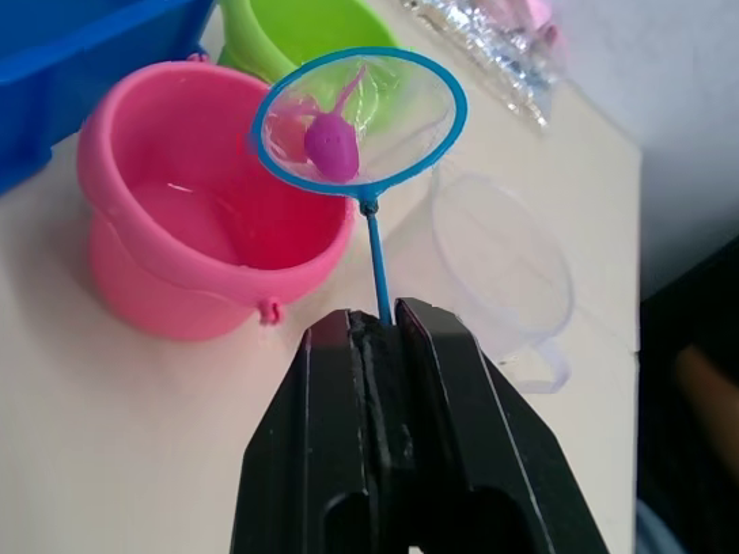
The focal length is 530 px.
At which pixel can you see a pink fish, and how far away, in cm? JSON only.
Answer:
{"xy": [333, 144], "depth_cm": 18.9}

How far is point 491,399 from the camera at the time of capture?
0.212ft

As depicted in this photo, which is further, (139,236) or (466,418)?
(139,236)

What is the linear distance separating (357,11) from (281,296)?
0.222 m

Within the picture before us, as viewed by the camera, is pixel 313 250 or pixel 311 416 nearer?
pixel 311 416

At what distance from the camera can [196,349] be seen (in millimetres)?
263

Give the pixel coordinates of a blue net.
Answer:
(359, 114)

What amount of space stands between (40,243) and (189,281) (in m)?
0.110

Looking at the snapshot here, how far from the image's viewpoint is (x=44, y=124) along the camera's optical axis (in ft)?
0.767

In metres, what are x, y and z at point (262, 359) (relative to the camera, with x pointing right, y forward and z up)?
(-0.056, 0.277, -0.043)

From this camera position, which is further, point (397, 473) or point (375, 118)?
point (375, 118)

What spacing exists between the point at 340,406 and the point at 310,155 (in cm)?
14.1

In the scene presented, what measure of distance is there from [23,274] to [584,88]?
2.238 feet

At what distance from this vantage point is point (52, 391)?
0.222 meters

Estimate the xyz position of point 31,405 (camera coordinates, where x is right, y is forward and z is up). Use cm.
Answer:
(-14.2, 21.6, -5.4)

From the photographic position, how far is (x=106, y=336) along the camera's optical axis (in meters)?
0.243

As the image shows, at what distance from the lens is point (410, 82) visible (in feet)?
0.616

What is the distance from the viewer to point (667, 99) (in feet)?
2.452

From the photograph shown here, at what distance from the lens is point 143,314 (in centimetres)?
24.3
